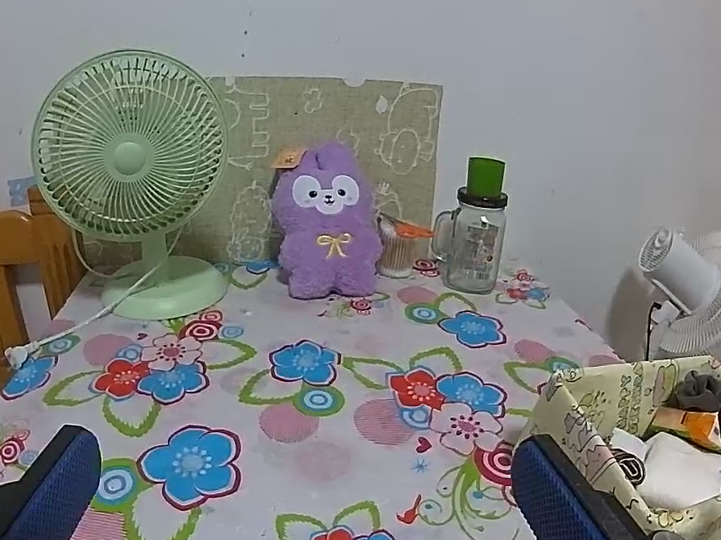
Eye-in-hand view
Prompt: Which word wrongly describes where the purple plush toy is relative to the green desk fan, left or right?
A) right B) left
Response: B)

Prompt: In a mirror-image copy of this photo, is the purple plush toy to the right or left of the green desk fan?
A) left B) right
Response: A)

